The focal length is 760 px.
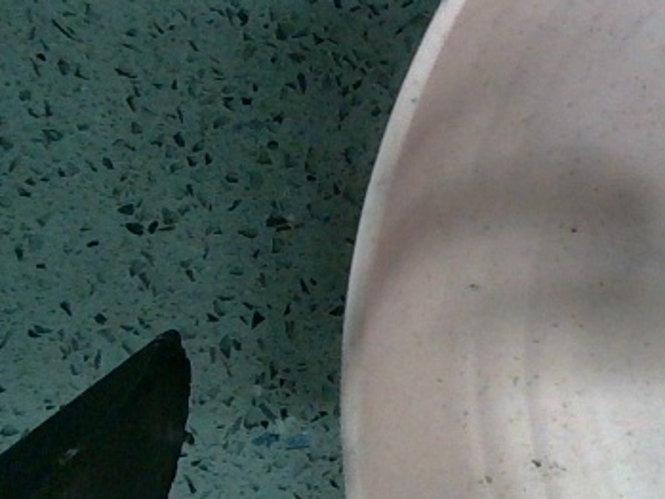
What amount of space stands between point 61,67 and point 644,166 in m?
0.098

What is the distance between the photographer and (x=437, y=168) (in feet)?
0.375

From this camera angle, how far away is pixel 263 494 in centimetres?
13.4

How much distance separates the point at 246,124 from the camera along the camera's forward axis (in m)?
0.127

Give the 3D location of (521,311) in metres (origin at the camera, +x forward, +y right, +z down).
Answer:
(0.127, 0.032, 0.010)

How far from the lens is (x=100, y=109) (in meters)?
0.128

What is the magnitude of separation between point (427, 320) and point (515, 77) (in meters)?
0.042

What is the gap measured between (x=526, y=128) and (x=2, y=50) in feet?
0.281

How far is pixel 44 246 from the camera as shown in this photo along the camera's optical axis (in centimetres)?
13.0

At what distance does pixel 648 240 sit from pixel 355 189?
2.01 inches

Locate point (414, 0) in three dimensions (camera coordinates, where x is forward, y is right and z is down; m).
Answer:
(0.125, 0.014, -0.042)

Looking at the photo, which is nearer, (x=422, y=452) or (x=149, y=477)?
(x=149, y=477)

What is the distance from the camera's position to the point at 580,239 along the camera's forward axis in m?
0.126

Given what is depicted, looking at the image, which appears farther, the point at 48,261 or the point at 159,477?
the point at 48,261

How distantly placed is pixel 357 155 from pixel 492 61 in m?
0.027

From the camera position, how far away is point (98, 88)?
5.01 inches

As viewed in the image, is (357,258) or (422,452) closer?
(357,258)

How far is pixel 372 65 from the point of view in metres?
0.126

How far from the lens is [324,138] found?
0.127m

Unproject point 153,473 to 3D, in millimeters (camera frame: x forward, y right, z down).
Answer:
(93, -20, 26)
